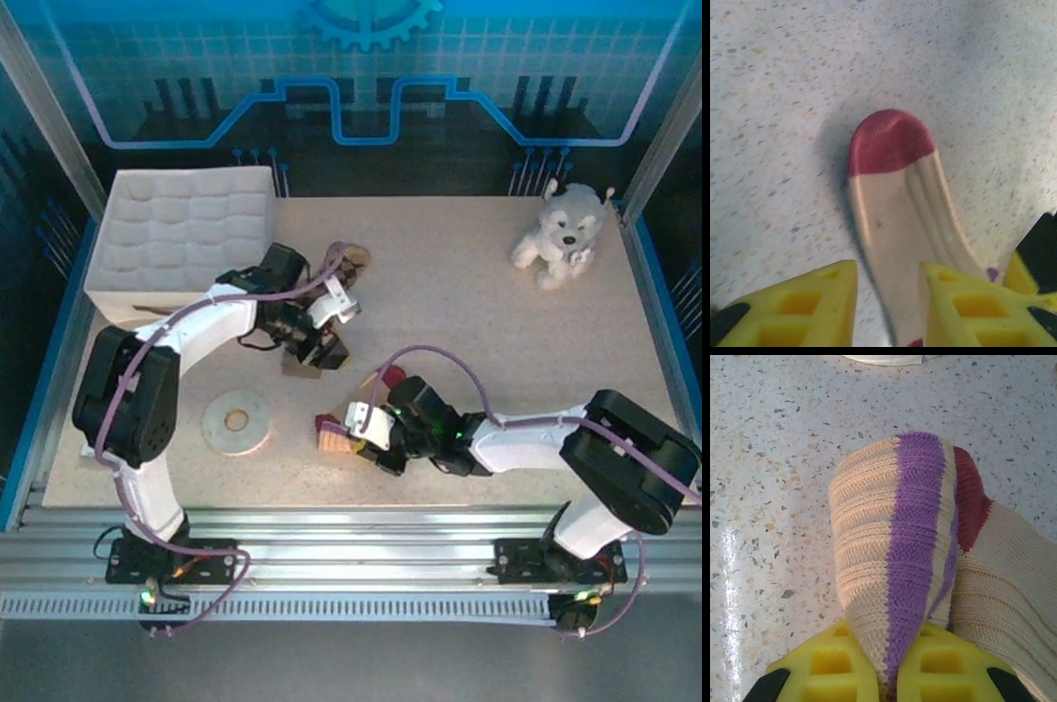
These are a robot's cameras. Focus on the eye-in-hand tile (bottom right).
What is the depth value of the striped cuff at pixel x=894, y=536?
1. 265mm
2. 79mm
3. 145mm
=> 2
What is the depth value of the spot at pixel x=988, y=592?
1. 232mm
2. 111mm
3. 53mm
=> 2
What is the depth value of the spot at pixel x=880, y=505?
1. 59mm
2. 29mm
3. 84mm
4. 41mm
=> 3
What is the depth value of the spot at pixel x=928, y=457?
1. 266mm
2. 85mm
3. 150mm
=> 2
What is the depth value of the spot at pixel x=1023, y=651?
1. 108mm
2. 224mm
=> 1
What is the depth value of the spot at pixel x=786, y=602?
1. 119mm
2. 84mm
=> 1
